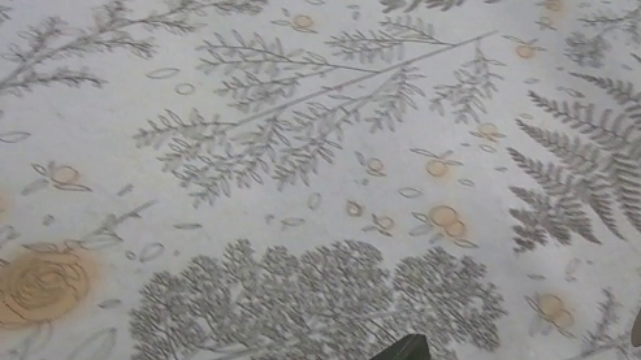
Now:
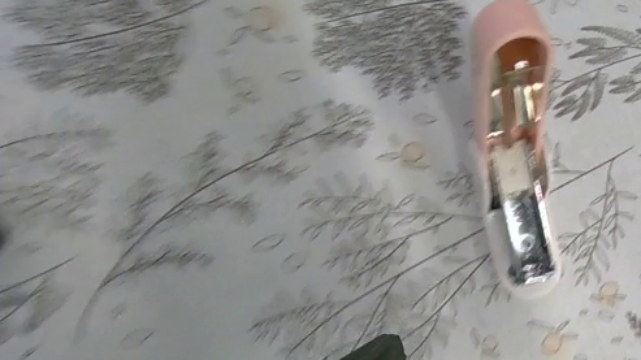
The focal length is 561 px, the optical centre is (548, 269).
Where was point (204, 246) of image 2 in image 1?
[100, 72]
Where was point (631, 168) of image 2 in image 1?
[496, 44]
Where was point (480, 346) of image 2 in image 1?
[365, 166]
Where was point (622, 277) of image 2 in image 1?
[499, 120]
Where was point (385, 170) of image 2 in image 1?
[277, 31]
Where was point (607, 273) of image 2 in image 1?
[485, 116]
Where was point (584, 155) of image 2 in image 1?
[454, 33]
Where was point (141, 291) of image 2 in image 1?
[26, 101]
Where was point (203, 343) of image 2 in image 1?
[82, 147]
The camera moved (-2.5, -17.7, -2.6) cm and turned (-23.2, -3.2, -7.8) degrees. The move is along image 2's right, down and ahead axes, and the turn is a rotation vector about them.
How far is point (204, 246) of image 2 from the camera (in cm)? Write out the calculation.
Match in image 1: (100, 72)
Lens distortion: too large to triangulate
Depth by eye ≈ 20.4 cm
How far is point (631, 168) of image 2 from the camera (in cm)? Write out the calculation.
Match in image 1: (496, 44)
Lens distortion: small
Corrected for the turn = (496, 44) rotated by (23.2, 3.2, 7.8) degrees = (576, -296)
Shift in y = -296 − 168 = -464 px
Pixels from centre = -296 − 269 = -565 px
Depth = (focal length × move down − pixels from centre × move ahead) / shift = (561 × (-17.7) − (-565) × (-2.6)) / (-464) = (-9929.7 − 1469) / (-464) = -11398.7 / (-464) = 24.6 cm
